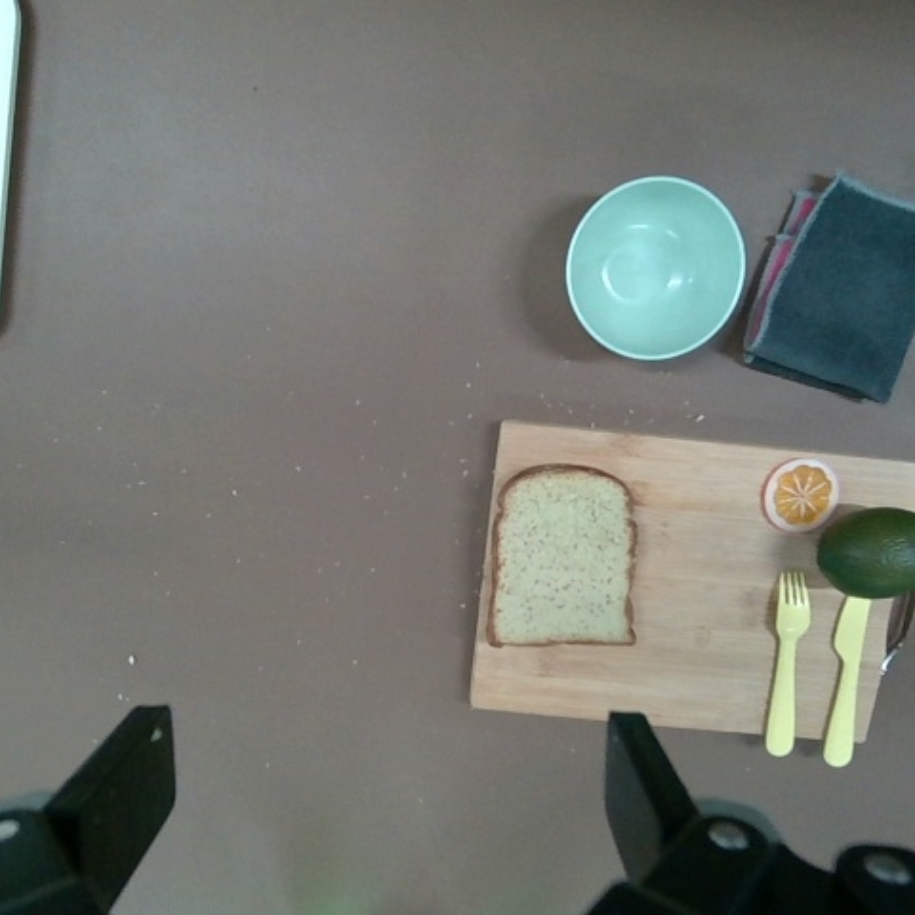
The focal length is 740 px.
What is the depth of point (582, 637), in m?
0.59
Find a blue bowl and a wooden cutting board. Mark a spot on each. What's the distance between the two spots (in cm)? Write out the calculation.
Blue bowl: pixel (658, 248), depth ≈ 52.7 cm
Wooden cutting board: pixel (696, 668), depth ≈ 59.4 cm
Offset across the image ≈ 32.4 cm
Depth offset = 59.4 − 52.7 = 6.7 cm
Total distance = √(offset across the image² + depth offset²) = √(32.4² + 6.7²) = 33.1 cm
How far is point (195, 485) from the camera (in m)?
0.59
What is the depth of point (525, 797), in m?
0.64
